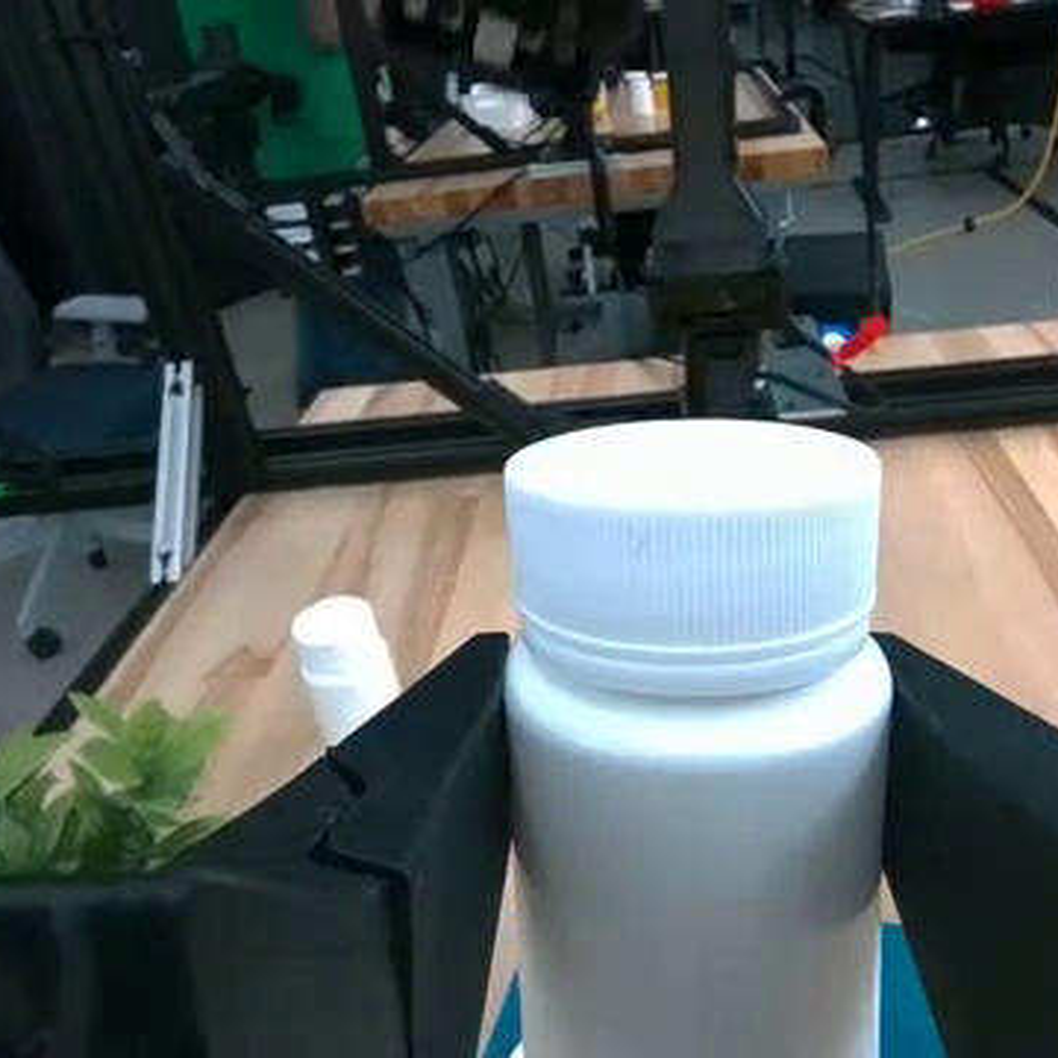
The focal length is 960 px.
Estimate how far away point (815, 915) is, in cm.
8.4
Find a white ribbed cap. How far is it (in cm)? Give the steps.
Location: (695, 524)
Edges: (515, 558), (874, 558)
Apparent size = 874 - 515 = 359 px
Physical size ≈ 3.0 cm
Depth = focal length * physical size / apparent size = 960 * 3.0 / 359 = 8.0 cm
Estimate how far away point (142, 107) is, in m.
0.569
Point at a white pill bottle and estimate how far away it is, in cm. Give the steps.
Location: (700, 689)
Edges: (512, 739), (886, 739)
Apparent size = 886 - 512 = 374 px
Physical size ≈ 3.3 cm
Depth = focal length * physical size / apparent size = 960 * 3.3 / 374 = 8.5 cm
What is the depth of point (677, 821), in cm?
7.9
